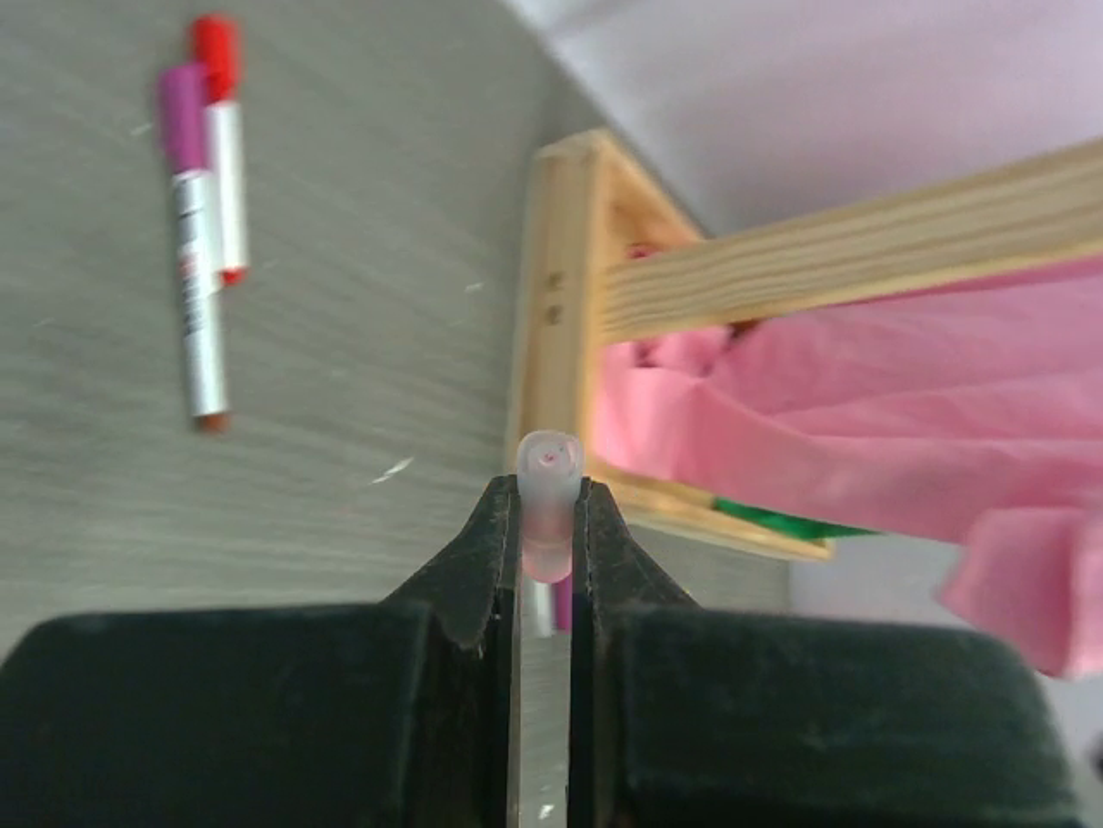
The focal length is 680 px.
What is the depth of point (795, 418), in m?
0.540
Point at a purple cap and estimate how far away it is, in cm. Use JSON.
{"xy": [181, 81], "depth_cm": 25.4}
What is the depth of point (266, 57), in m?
0.297
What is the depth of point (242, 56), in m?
0.286
